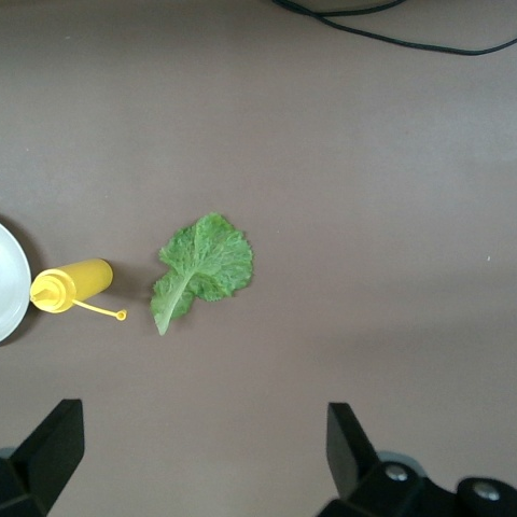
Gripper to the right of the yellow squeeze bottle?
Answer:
Yes.
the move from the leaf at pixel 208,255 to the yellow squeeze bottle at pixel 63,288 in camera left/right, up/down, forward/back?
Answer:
0.144 metres left; 0.035 metres down; 0.125 metres back.
